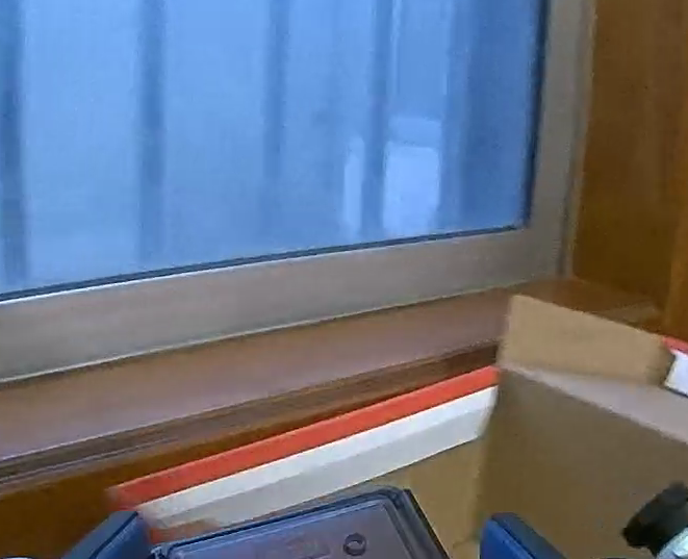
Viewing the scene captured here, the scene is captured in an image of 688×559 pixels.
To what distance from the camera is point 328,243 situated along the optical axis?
0.589m

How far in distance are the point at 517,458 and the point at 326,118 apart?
0.914 feet

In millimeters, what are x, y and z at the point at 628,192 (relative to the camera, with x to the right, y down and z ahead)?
(254, -81, 665)

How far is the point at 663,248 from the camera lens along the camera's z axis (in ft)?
2.130

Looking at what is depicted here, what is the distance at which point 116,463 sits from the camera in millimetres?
371

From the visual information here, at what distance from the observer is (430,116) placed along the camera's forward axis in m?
0.615

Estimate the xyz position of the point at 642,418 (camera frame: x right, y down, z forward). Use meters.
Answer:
(0.155, 0.070, 0.380)

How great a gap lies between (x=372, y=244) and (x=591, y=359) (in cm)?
18.6

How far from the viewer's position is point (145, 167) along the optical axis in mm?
491

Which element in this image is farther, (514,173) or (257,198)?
(514,173)

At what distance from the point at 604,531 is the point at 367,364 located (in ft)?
0.605

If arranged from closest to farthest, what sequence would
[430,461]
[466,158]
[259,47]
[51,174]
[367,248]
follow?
[430,461] < [51,174] < [259,47] < [367,248] < [466,158]

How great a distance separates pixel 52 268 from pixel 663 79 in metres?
0.510

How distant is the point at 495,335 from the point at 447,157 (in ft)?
0.533

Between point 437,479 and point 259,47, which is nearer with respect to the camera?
point 437,479

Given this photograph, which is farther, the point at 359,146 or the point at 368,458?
the point at 359,146

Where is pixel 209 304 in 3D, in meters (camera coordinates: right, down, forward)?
(-0.088, 0.016, 0.509)

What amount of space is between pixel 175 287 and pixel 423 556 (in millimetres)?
385

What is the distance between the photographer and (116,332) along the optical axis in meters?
0.473

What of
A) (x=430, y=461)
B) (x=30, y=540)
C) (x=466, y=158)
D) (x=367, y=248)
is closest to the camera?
(x=30, y=540)

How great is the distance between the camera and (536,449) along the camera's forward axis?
0.425 meters

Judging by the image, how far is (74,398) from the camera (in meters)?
0.422

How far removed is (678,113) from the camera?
0.616m
